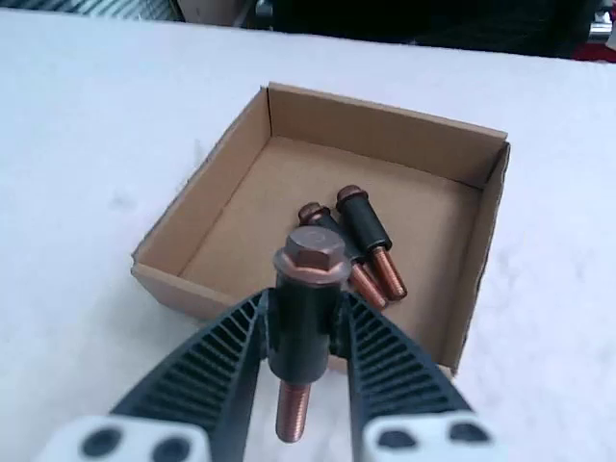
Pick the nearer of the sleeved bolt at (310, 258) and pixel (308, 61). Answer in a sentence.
Between the sleeved bolt at (310, 258) and pixel (308, 61), the lens is nearest to the sleeved bolt at (310, 258).
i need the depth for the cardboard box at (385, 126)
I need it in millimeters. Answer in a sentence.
In this image, the depth of the cardboard box at (385, 126) is roughly 269mm.
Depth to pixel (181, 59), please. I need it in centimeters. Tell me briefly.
In camera coordinates, pixel (181, 59) has a depth of 37.7cm.
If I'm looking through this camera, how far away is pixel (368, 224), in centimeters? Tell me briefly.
The distance from the camera to pixel (368, 224) is 24.1cm.
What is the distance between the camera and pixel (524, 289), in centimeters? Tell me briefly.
From the lens, pixel (524, 289) is about 23.5cm away.
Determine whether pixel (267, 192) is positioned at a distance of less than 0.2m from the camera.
No
